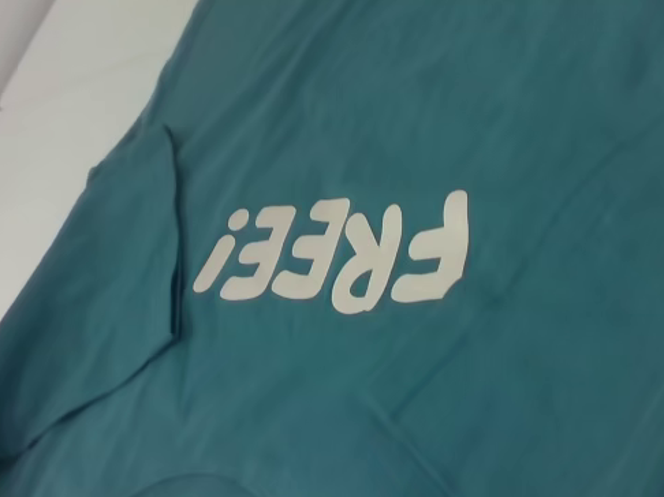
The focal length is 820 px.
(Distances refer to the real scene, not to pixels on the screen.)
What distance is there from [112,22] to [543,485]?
661 mm

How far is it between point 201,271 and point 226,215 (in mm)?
35

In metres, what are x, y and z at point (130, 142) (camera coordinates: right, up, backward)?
(-0.141, 0.075, -0.594)

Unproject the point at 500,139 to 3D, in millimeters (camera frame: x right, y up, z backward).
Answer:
(71, 46, -345)

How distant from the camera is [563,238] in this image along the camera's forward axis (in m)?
0.294

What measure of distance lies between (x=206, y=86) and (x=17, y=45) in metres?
0.479

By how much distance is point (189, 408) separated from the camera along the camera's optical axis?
39.5cm

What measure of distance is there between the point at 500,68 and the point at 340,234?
10.5 centimetres

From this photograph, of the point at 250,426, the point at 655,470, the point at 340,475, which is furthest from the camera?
the point at 250,426

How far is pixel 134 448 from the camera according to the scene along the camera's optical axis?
1.341 feet

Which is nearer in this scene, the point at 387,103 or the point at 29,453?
the point at 387,103

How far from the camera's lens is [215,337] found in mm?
412

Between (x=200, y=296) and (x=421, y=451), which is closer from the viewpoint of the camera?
(x=421, y=451)

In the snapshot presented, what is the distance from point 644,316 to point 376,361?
0.111 meters

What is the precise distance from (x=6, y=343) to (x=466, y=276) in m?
0.332

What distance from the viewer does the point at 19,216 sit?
27.12 inches

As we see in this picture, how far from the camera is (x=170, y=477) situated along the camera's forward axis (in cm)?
37.9

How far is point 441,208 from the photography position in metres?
0.348

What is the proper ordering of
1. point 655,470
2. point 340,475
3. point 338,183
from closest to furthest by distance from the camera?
point 655,470, point 340,475, point 338,183

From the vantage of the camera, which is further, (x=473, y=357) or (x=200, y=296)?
(x=200, y=296)

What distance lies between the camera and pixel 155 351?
438mm

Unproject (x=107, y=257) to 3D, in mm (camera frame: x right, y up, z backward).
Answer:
(-139, -6, -525)

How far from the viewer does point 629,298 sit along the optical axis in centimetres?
26.3
